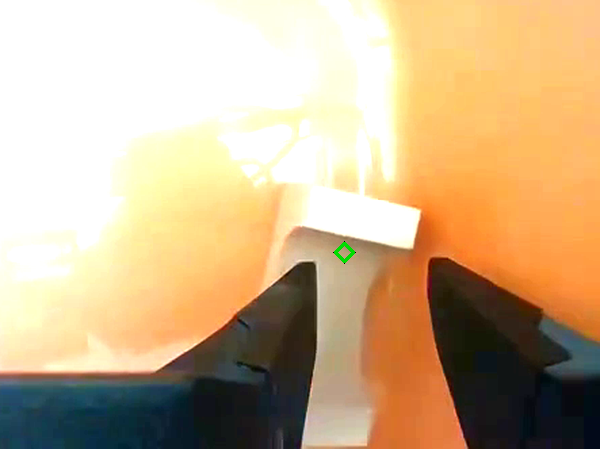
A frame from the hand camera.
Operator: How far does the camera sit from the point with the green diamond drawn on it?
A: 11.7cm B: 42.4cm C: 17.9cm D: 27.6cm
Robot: A
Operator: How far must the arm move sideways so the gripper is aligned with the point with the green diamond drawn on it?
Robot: left 0.6cm
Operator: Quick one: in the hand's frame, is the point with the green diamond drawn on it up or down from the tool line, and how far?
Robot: up 0.5cm
